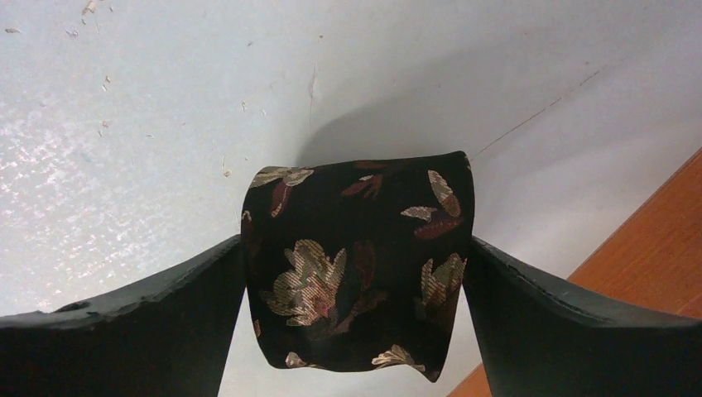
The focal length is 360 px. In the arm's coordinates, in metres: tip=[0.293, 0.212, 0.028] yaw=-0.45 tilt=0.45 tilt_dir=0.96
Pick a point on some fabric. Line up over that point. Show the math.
Fabric: at (357, 227)
Spot straight below the gripper: (352, 241)
Gap right in the image ≈ 0.000 m
Gap up in the image ≈ 0.028 m
Image right, in the arm's axes = (cos(yaw), sin(yaw)) = (cos(-0.45), sin(-0.45)) = (0.900, -0.435)
Image up, in the arm's axes = (-sin(yaw), cos(yaw)) = (0.435, 0.900)
Move = gap right × image right + gap up × image up = 0.000 × (0.900, -0.435) + 0.028 × (0.435, 0.900) = (0.012, 0.025) m
Goal = tip + move = (0.293, 0.212) + (0.012, 0.025) = (0.305, 0.237) m
Distance to move = √(0.012² + 0.025²) = 0.028 m
Lined up already (within 0.02 m)? 0.028 ≥ 0.02, so no
